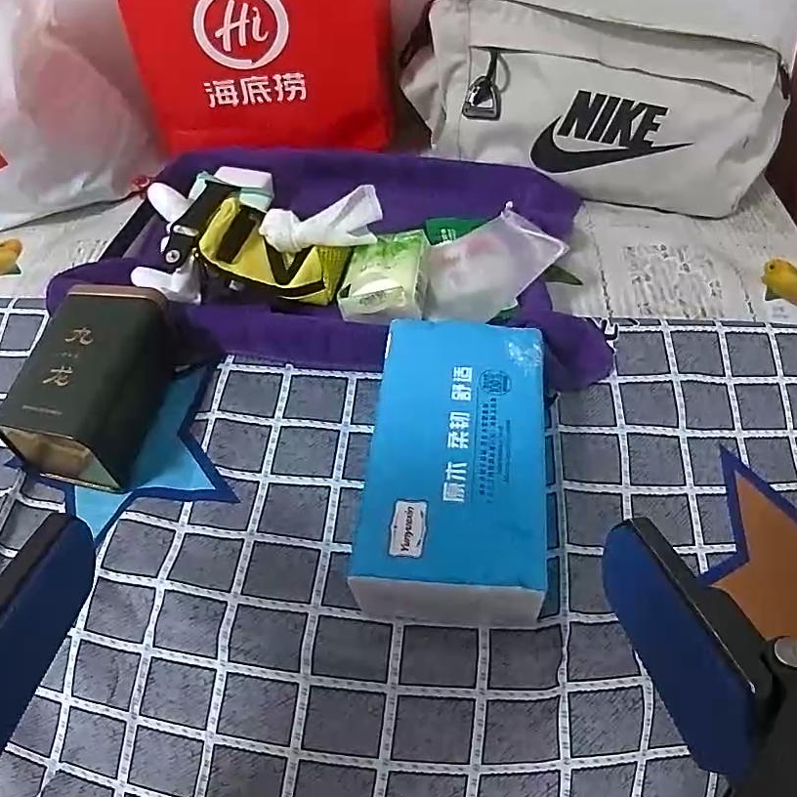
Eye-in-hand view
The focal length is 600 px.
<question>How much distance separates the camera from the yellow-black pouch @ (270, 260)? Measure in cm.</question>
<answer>approximately 42.8 cm</answer>
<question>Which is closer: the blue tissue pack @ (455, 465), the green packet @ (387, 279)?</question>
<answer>the blue tissue pack</answer>
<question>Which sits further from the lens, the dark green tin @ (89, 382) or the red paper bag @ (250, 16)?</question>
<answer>the red paper bag</answer>
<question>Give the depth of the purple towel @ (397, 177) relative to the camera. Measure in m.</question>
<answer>approximately 0.511 m</answer>
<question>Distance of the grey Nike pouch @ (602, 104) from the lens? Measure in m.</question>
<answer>approximately 0.440 m</answer>
